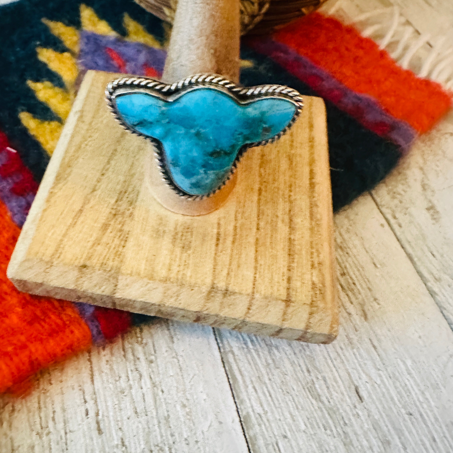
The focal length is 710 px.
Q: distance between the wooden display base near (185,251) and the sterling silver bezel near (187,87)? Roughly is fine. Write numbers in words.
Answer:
Thirty-nine millimetres.
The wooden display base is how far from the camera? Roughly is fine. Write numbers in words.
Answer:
One hundred sixty-two millimetres.
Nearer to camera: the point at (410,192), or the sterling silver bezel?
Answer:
The sterling silver bezel.
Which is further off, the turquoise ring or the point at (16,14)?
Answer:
The point at (16,14).
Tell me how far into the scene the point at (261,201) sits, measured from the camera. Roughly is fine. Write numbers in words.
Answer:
One hundred seventy-three millimetres.
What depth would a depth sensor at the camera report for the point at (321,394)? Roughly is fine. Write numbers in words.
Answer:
One hundred sixty-seven millimetres.
